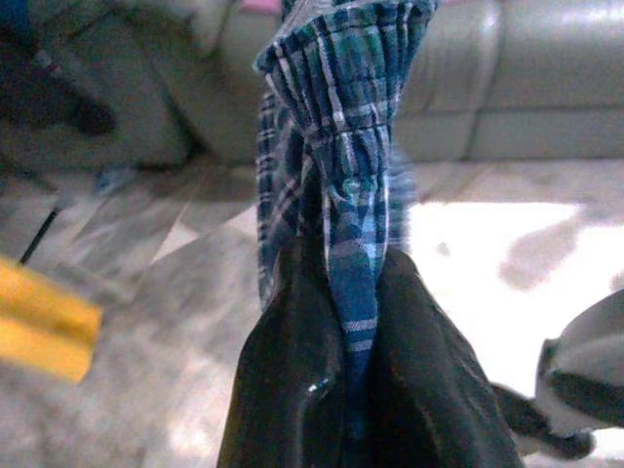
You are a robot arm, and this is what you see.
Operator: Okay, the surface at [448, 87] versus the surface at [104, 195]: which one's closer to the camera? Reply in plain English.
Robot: The surface at [448, 87] is nearer.
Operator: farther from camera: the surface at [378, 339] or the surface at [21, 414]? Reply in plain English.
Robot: That's the surface at [21, 414].
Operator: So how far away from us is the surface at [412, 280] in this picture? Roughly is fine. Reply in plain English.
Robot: It's roughly 3 inches from the lens.
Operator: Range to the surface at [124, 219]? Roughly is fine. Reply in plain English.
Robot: Looks like 42 inches.
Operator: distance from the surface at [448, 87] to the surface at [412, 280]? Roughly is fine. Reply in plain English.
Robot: Best guess: 32 inches.
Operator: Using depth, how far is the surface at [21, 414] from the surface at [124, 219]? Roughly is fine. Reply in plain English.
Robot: The distance is about 19 inches.
